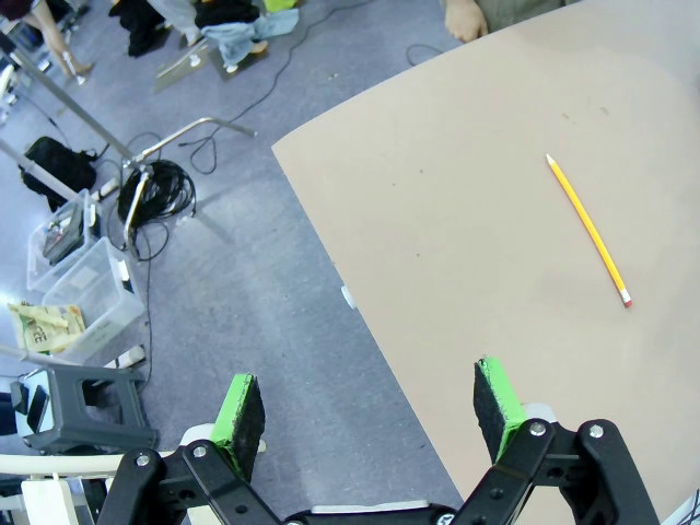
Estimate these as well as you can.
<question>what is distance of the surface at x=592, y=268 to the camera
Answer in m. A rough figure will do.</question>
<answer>0.3 metres</answer>
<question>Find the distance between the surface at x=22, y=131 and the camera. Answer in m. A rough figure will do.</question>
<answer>2.6 metres</answer>
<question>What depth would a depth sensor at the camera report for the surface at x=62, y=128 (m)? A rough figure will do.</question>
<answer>2.3 metres</answer>
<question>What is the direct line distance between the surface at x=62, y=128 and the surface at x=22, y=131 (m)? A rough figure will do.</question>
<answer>0.9 metres</answer>
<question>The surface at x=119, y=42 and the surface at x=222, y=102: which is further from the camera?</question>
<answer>The surface at x=119, y=42</answer>
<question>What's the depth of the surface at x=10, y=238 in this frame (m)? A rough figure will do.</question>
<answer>2.0 metres</answer>
